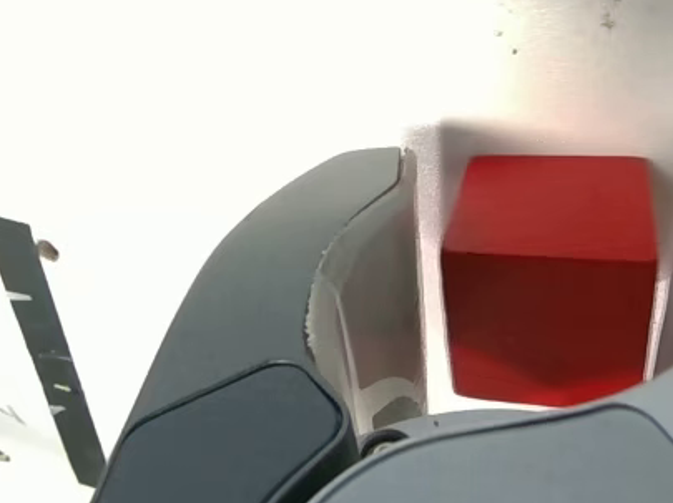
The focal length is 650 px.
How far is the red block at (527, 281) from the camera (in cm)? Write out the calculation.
Actual span ≈ 3.7 cm
Endpoints: (442, 281), (655, 281)
Span in pixels = 655 - 442 = 213 px
Depth = focal length × actual span / span in pixels = 650 × 3.7 / 213 = 11.3 cm
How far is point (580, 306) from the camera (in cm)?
11.6
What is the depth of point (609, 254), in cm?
11.2
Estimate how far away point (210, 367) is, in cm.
7.6
